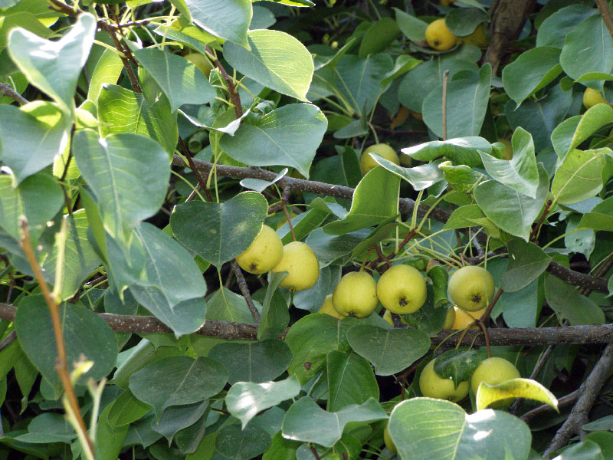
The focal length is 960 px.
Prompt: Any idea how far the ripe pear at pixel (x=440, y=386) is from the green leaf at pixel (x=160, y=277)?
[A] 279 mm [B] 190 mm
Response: A

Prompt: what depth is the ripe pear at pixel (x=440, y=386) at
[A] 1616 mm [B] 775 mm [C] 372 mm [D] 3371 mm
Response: B

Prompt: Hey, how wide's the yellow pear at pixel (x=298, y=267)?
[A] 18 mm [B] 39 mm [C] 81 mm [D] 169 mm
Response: B

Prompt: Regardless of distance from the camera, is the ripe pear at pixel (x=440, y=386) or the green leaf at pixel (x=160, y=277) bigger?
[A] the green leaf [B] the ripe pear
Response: A

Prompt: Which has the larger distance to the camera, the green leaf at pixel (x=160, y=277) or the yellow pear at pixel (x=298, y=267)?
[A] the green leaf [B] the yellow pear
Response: B

